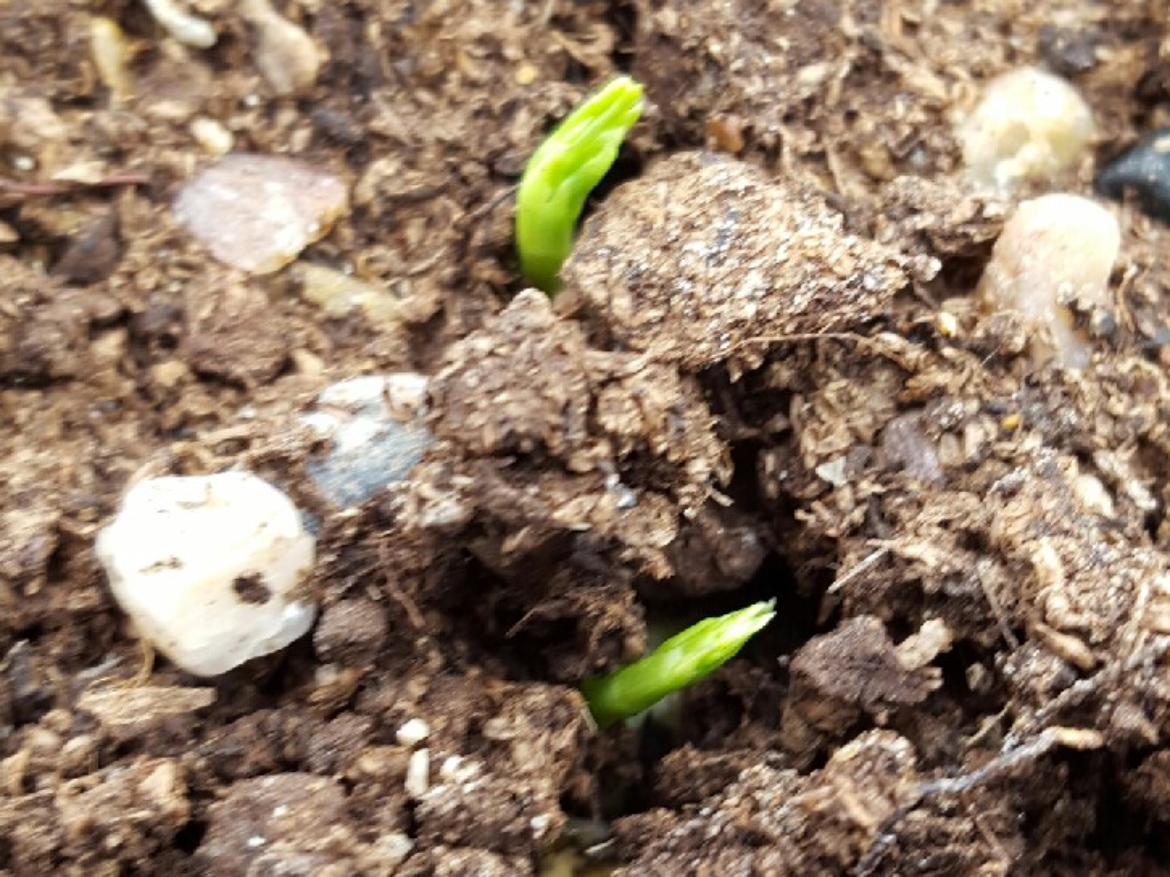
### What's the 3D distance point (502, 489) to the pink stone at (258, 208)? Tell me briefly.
Point (502, 489) and the pink stone at (258, 208) are 36mm apart.

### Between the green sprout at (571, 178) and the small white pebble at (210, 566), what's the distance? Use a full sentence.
Measured point to point, the green sprout at (571, 178) and the small white pebble at (210, 566) are 40mm apart.

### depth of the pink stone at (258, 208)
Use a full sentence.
Judging by eye, the pink stone at (258, 208) is 176mm from the camera.

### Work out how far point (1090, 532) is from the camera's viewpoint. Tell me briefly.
Point (1090, 532) is at a depth of 161mm.

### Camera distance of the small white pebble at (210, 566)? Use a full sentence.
Judging by eye, the small white pebble at (210, 566) is 156mm from the camera.

